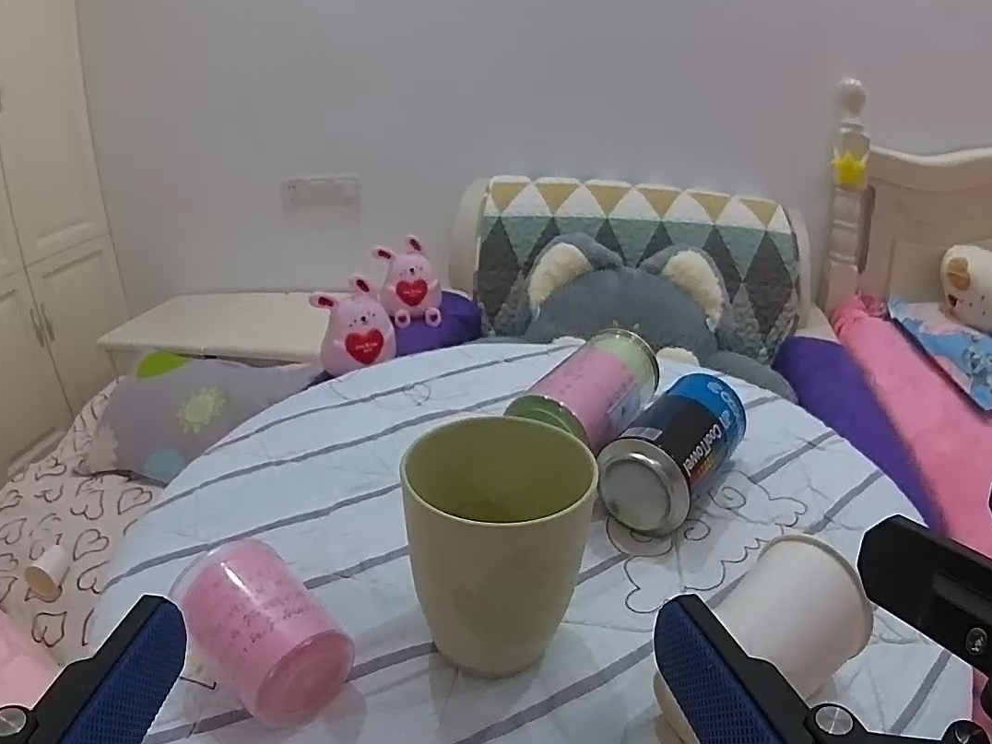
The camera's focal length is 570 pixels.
(1) Once the picture is given a quarter turn to the right, is the green cup at [490, 544] positioned lower or higher than the pink cup at [268, 631]?
Solution: Lower.
(2) If the camera were centred on the green cup at [490, 544] and should pan to centre the pink cup at [268, 631], which pan direction would be an error, left or right?
Solution: Right.
